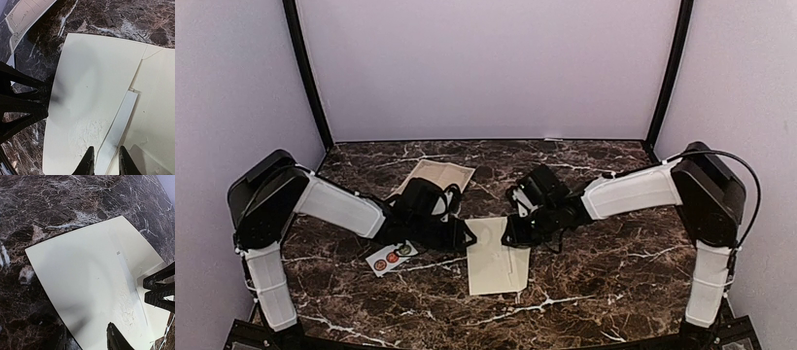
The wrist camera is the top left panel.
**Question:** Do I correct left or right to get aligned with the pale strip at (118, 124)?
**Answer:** Hmm, right.

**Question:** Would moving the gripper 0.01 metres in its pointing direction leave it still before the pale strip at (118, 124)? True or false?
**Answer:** true

